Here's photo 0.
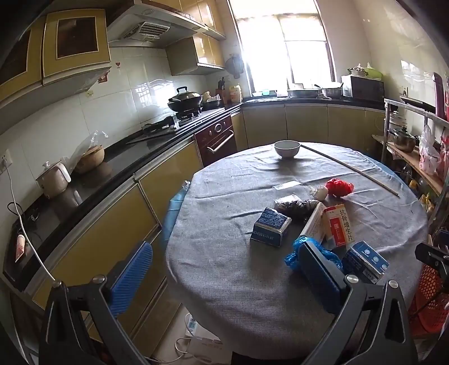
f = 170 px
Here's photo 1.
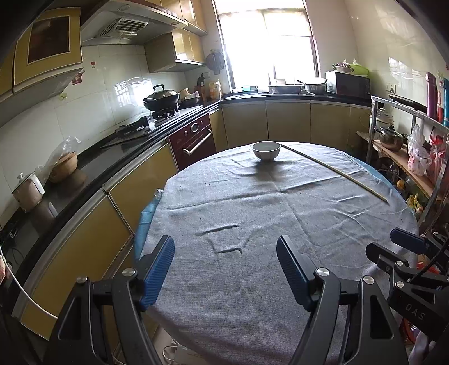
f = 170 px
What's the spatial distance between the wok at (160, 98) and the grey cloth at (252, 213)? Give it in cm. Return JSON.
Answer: {"result_cm": 109.0}
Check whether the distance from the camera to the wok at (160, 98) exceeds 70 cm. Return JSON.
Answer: {"result": true}
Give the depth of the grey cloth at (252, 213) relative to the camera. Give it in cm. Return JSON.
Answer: {"result_cm": 44.4}
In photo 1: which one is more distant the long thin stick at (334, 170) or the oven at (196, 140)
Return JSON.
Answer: {"result": "oven"}
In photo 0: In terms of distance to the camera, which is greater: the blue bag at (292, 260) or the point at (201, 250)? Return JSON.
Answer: {"result": "point at (201, 250)"}
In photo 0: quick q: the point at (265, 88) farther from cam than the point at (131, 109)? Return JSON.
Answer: {"result": true}
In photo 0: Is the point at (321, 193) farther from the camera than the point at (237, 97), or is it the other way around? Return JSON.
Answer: {"result": "point at (237, 97)"}
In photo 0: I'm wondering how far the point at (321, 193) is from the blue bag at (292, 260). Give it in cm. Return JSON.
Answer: {"result_cm": 22.4}
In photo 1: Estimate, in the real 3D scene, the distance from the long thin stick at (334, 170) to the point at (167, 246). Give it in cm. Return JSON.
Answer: {"result_cm": 62.8}
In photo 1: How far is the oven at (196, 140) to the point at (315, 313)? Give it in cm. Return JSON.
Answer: {"result_cm": 110.4}
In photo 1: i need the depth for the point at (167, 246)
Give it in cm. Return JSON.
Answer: {"result_cm": 10.5}
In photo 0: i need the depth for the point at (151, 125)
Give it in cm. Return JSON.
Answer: {"result_cm": 91.8}
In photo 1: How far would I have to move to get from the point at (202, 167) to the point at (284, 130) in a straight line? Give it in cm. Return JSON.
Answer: {"result_cm": 113.5}
